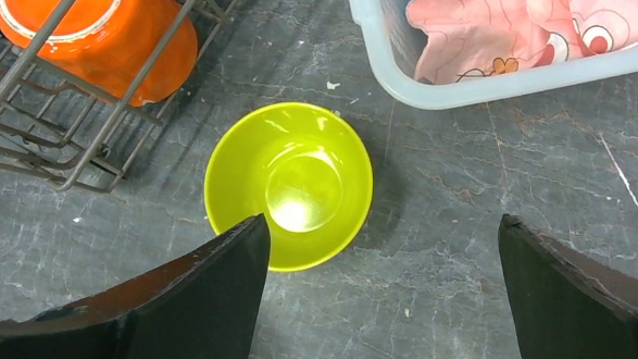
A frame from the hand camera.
(1) Gripper needs to line up with the lime-green bowl at 289,165. Right or left?
Solution: left
(2) In which horizontal direction in the image should the gripper be moved to line up with the thin white scratch at 622,175?
Solution: right
